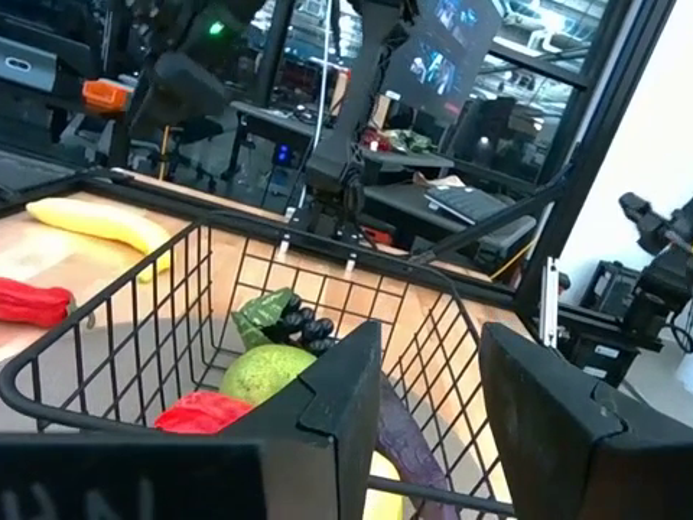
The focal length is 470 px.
Which is more close to camera, pixel (98,332) or pixel (29,256)?
Pixel (98,332)
Okay, pixel (539,370) versus pixel (641,327): which one's closer to the camera?
Pixel (539,370)
Is pixel (566,327) at less than 400 mm from the camera? (Y/N)
N
Pixel (165,234) is further than pixel (303,334) by how much?
204 mm
